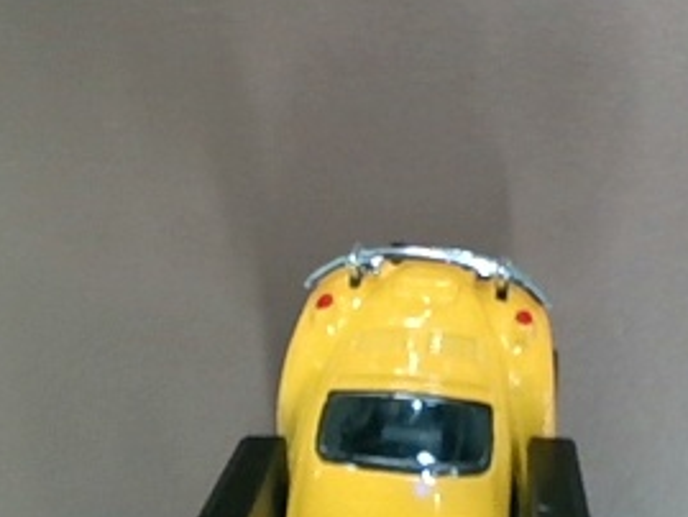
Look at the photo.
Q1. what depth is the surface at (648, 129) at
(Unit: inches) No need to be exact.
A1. 8 in.

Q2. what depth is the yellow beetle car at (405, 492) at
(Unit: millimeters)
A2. 151 mm.

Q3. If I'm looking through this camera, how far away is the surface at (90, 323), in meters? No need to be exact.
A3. 0.23 m.

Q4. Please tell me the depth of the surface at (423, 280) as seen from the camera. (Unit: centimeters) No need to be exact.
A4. 16 cm.

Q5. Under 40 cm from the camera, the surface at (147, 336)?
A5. Yes.

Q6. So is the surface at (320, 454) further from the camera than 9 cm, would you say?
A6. Yes.

